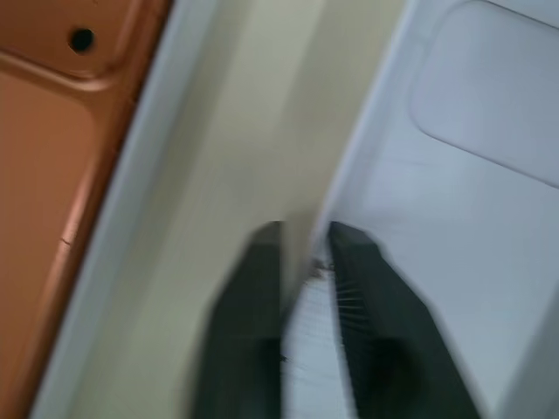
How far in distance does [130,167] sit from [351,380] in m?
0.076

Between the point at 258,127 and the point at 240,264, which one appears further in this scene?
the point at 258,127

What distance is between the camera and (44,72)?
0.283 feet

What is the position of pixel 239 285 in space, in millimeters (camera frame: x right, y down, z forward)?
(-7, 15, 69)

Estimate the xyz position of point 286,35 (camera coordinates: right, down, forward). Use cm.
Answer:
(0.3, -5.4, 10.5)

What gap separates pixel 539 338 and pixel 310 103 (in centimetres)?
10.6

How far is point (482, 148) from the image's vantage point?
109mm

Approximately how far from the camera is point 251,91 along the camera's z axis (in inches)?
4.19

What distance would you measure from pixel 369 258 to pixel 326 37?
0.228 feet

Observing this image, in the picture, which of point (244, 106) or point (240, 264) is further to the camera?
point (244, 106)

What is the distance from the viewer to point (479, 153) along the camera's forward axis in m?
0.109

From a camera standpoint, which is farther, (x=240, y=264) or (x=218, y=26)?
(x=218, y=26)

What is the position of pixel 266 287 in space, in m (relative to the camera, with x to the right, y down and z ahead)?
(-0.002, 0.015, 0.068)

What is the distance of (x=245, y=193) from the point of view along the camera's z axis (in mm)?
109

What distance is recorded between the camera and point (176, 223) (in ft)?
0.354

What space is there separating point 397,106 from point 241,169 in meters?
0.052

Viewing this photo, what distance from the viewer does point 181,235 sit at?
10.9 cm

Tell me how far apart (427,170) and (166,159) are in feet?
0.266

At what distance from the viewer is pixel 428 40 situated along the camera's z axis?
0.102m

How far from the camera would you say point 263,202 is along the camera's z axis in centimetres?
10.8

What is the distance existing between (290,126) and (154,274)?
63 mm
